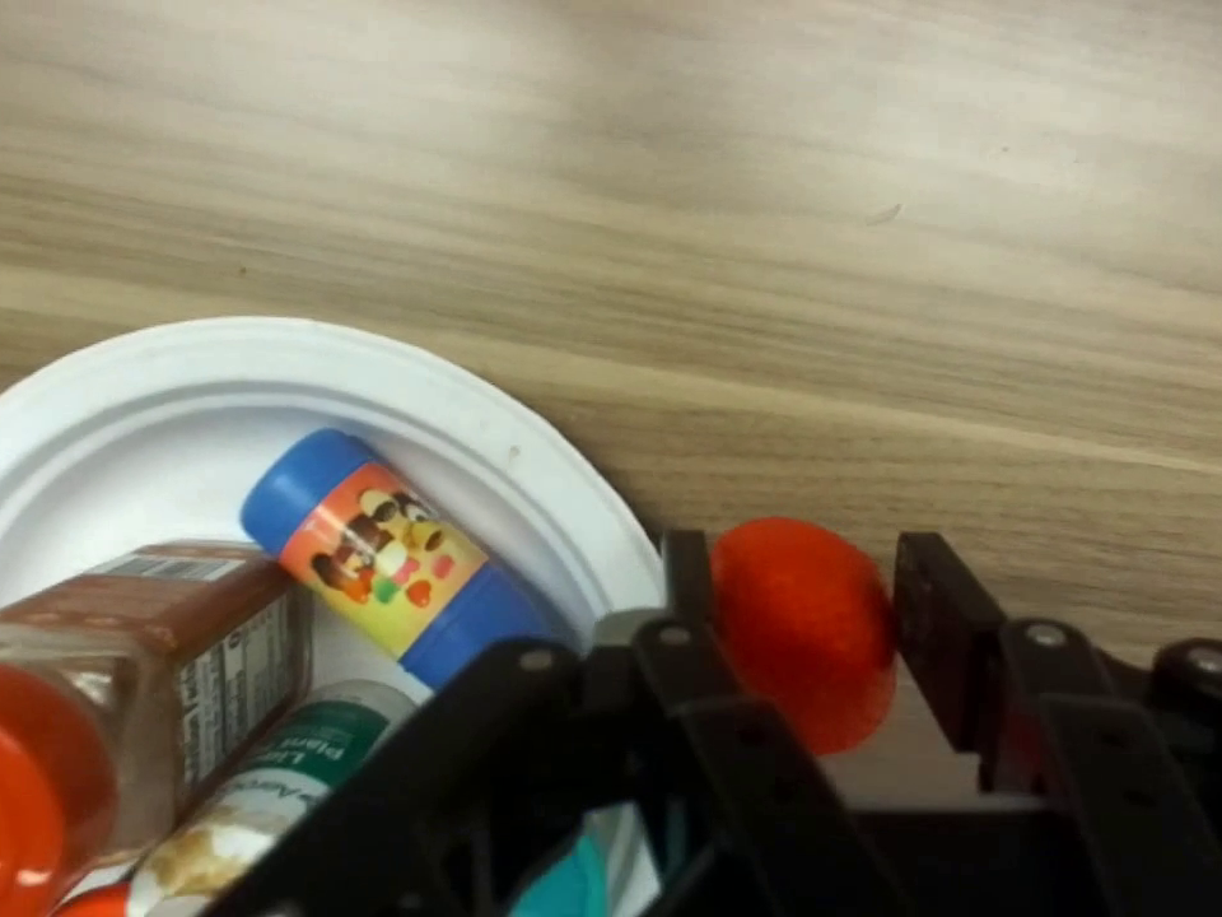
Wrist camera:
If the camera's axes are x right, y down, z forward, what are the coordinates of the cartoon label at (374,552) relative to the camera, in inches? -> -2.3, 0.8, 8.3
